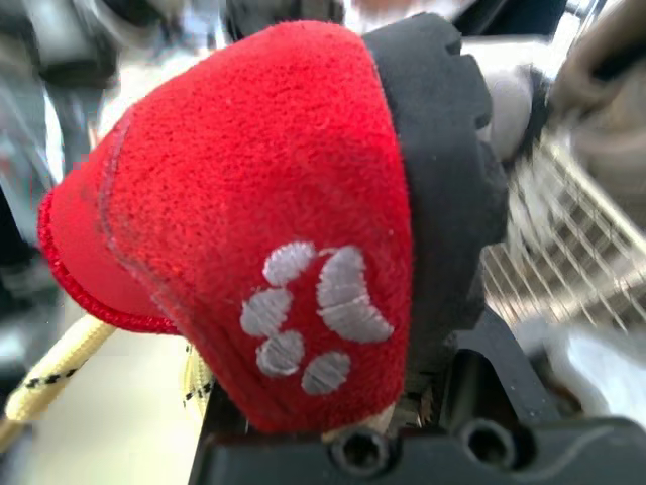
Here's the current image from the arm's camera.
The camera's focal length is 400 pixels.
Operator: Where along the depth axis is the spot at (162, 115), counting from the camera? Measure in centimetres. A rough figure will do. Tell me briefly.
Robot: Approximately 6 centimeters.
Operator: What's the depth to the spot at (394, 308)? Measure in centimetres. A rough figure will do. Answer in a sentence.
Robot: The camera is 6 centimeters from the spot at (394, 308).
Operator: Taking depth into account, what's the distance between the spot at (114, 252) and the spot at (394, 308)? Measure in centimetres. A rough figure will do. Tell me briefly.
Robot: Somewhere around 5 centimeters.
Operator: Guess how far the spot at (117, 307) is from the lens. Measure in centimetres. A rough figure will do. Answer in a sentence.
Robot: The camera is 7 centimeters from the spot at (117, 307).
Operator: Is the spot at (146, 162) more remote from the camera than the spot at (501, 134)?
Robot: nope
